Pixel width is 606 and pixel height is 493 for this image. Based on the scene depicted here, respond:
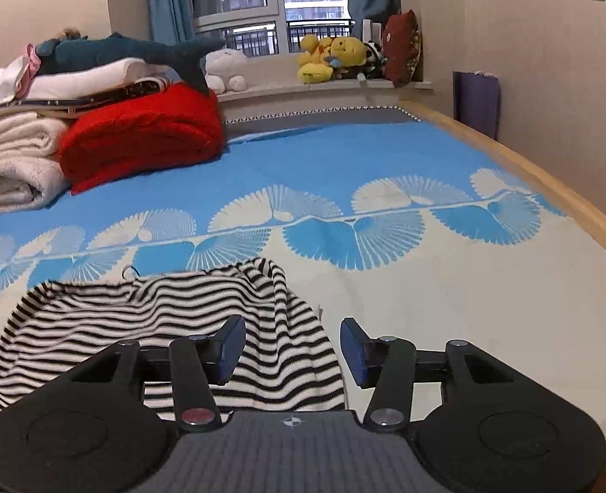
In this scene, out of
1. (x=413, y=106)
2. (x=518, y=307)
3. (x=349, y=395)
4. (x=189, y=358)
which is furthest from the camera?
(x=413, y=106)

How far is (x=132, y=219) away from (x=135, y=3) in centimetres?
151.7

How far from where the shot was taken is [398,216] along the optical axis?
618 millimetres

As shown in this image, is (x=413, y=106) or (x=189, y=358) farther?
(x=413, y=106)

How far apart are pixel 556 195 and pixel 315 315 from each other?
664mm

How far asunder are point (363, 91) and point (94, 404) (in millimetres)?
1534

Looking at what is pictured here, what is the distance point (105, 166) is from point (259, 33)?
159.3 cm

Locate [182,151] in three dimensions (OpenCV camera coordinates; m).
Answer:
(-0.377, -0.298, 0.925)

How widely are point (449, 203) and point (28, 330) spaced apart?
83.7 centimetres

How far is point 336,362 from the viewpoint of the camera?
1.129 ft

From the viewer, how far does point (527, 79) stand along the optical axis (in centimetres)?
89.4

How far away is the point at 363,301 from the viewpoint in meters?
0.437

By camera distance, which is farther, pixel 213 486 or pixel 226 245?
pixel 226 245

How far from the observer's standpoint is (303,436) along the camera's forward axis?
52 mm

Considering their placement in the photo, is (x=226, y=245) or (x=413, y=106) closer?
(x=226, y=245)

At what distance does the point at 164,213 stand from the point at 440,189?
66.2 centimetres

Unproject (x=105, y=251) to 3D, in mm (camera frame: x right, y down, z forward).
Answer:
(-429, 9, 603)

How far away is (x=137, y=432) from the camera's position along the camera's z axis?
0.154ft

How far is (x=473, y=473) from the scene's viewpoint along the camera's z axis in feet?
0.124

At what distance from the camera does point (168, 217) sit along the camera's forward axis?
69.3 cm

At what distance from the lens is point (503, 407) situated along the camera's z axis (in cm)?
5.3

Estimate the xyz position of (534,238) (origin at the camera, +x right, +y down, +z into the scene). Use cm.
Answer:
(46.3, -1.6, 51.6)

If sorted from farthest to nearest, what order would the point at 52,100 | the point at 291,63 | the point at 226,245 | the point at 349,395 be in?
1. the point at 291,63
2. the point at 52,100
3. the point at 226,245
4. the point at 349,395
